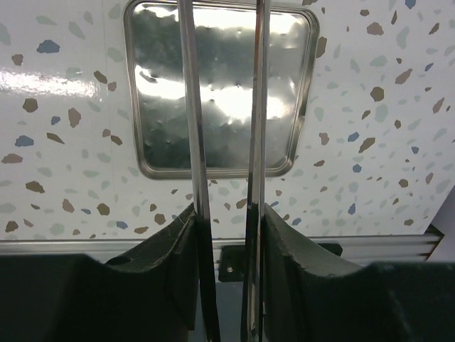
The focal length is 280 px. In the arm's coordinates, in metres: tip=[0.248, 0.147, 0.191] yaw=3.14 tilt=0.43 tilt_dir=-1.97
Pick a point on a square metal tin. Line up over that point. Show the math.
Square metal tin: pixel (225, 25)
Where the gripper would land: (203, 115)
Gap right in the image ≈ 0.025 m
Gap up in the image ≈ 0.089 m
Image right, in the arm's axes = (cos(yaw), sin(yaw)) = (cos(3.14), sin(3.14)) = (-1.000, 0.002)
Image up, in the arm's axes = (-sin(yaw), cos(yaw)) = (-0.002, -1.000)
Move = gap right × image right + gap up × image up = 0.025 × (-1.000, 0.002) + 0.089 × (-0.002, -1.000) = (-0.025, -0.089) m
Goal = tip + move = (0.248, 0.147) + (-0.025, -0.089) = (0.223, 0.058) m
Length of the move = √((-0.025)² + (-0.089)²) = 0.092 m
Lined up already (within 0.02 m)? 0.092 ≥ 0.02, so no
